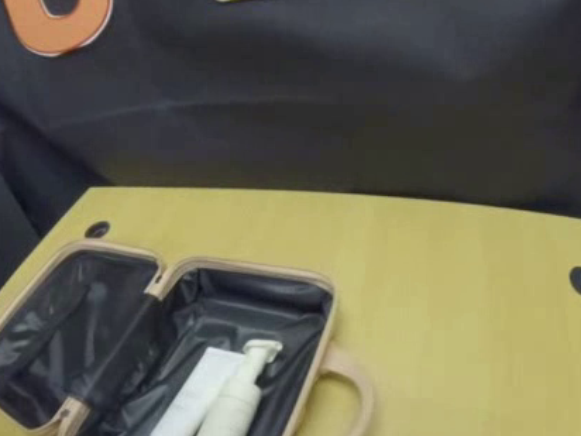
Work out which of the spot at pixel (470, 38) and the spot at pixel (384, 191) is closer to the camera. Tell me briefly.
The spot at pixel (470, 38) is closest.
